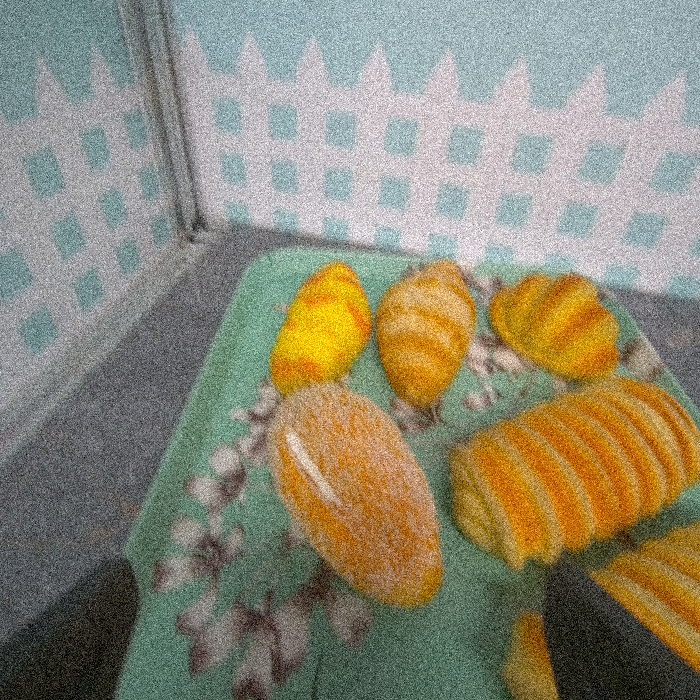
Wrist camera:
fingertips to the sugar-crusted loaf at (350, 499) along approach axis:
6.5 cm
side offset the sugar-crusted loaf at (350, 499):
0.8 cm right
